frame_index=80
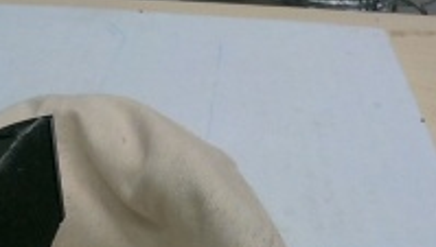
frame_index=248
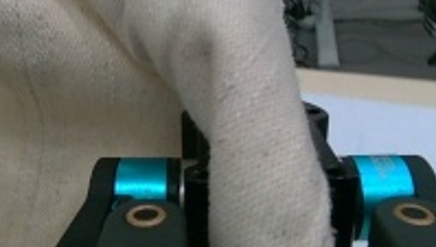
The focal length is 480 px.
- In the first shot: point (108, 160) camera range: 17.1 centimetres
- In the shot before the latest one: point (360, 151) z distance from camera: 25.5 centimetres
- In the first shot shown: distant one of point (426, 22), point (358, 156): point (426, 22)
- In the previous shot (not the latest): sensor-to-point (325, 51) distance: 34.8 centimetres
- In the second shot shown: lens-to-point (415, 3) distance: 216.9 centimetres
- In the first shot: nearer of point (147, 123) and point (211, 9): point (147, 123)
